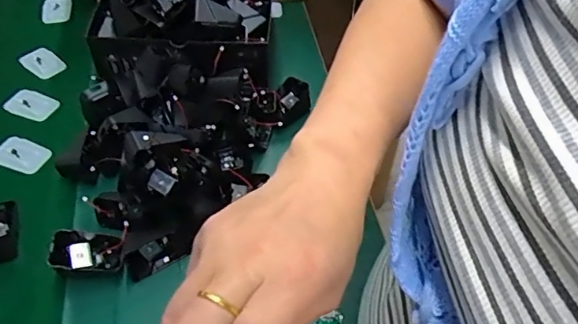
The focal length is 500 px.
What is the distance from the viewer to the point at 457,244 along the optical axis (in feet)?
0.730

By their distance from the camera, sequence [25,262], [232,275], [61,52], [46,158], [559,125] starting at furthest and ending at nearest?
[61,52] → [46,158] → [25,262] → [232,275] → [559,125]

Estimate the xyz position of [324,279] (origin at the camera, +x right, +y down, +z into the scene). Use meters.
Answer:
(0.015, 0.050, 0.210)

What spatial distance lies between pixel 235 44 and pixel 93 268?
326 mm

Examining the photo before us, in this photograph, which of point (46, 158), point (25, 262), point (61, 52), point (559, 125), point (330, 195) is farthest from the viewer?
point (61, 52)

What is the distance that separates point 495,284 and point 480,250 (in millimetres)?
15

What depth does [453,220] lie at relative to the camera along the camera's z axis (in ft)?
0.746

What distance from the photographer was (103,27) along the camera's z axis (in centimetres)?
68.0

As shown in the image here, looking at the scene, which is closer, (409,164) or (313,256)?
(313,256)

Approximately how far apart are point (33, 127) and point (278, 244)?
0.578 meters

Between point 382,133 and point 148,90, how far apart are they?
1.417 ft

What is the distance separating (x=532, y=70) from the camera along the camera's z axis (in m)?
0.190

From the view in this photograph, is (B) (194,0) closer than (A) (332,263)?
No

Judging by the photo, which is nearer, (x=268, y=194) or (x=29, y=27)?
(x=268, y=194)

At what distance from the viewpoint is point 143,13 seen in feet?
2.162

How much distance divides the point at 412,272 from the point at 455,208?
0.070m

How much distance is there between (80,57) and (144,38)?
0.611ft

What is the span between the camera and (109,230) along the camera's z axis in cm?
55.7

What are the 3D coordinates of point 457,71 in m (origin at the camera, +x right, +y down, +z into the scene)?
(0.075, -0.040, 0.221)

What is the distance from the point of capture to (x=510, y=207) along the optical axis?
0.196 m

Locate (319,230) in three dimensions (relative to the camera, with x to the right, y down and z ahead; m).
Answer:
(0.014, 0.031, 0.225)

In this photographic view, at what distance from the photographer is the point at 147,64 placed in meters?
0.598

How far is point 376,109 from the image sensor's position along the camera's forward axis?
0.278 meters
